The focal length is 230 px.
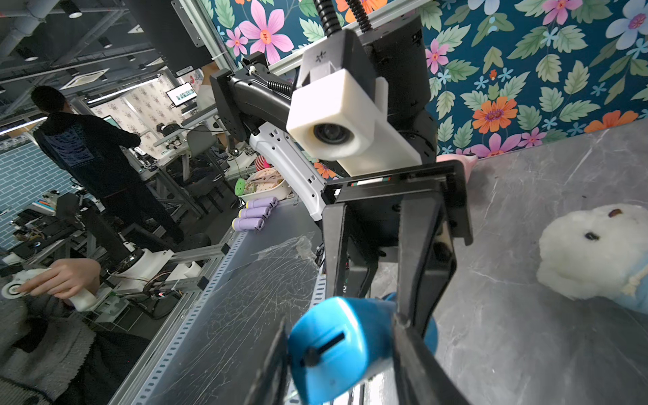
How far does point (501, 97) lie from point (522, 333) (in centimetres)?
49.5

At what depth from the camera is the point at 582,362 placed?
27.6 centimetres

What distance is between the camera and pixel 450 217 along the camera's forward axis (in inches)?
5.91

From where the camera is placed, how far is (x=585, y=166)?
46.4 cm

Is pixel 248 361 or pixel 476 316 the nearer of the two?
pixel 248 361

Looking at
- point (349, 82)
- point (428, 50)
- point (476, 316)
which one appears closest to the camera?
point (349, 82)

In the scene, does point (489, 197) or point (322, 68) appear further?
point (489, 197)

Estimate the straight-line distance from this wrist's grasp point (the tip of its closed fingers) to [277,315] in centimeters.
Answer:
47.0

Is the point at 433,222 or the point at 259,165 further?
the point at 259,165

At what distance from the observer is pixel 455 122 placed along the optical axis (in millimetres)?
607

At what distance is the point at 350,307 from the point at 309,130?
71 mm

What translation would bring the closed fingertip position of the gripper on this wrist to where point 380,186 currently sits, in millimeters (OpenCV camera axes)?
(30, -58, 54)

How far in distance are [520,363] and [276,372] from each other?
37.3 cm

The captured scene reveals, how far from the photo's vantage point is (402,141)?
135 mm

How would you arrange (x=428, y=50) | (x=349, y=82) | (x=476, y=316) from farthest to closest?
(x=428, y=50)
(x=476, y=316)
(x=349, y=82)

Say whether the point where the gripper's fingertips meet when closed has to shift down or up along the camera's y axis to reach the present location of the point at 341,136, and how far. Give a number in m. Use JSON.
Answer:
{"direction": "up", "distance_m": 0.077}

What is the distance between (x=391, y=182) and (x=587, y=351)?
359 mm

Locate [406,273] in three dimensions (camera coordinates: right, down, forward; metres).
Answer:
(0.036, 0.036, 0.114)

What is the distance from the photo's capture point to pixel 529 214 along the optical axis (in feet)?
1.456

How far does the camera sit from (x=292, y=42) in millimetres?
561

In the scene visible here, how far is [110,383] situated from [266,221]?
67.9 cm

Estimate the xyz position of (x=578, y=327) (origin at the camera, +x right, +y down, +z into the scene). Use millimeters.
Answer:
(321, 161, 298)

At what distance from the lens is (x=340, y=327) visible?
82 mm

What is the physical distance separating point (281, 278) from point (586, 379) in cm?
53.7

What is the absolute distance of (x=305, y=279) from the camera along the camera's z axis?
0.549 m

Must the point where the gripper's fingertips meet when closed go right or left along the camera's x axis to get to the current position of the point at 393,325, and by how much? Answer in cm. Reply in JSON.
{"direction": "right", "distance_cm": 2.3}

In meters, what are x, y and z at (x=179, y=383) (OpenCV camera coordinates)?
(-0.331, 0.368, 0.481)
